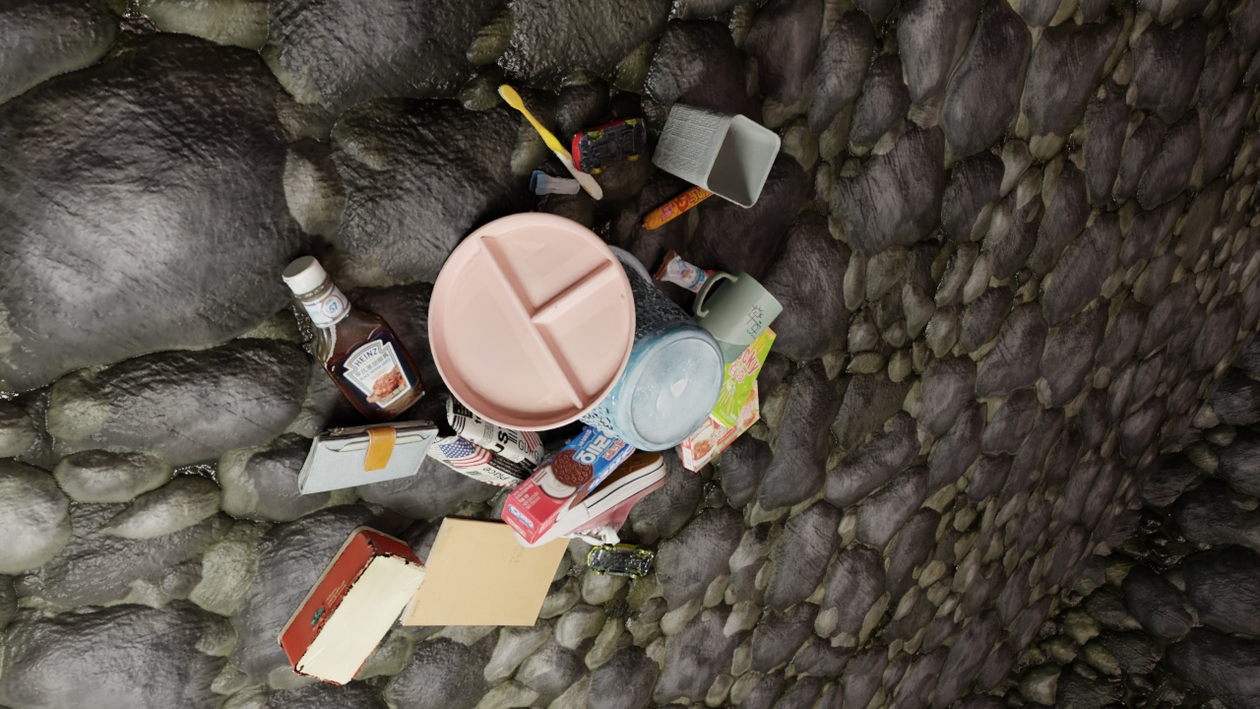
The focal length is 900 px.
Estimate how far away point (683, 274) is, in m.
1.158
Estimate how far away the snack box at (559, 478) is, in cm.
112.2
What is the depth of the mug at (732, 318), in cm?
118.3
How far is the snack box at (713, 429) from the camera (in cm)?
130.9
